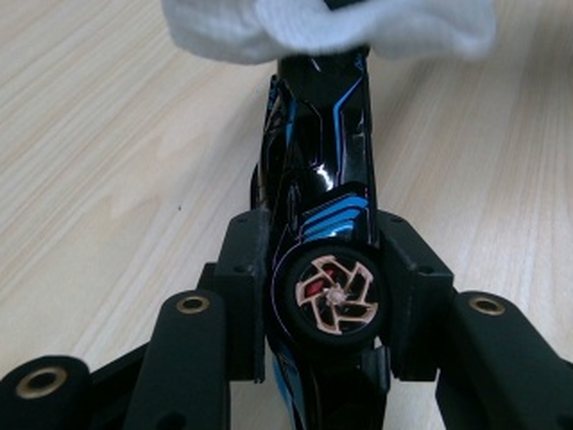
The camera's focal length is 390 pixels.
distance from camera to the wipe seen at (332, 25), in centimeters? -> 10.1 cm, roughly.
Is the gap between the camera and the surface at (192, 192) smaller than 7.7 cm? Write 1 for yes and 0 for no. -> 0
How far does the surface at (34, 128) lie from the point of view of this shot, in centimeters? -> Looks like 20.2 cm.
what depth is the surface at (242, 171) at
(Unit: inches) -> 7.0 in from the camera.
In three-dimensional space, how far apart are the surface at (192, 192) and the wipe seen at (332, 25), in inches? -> About 3.9 in apart.
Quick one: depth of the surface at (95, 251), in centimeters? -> I'd say 16.1 cm.
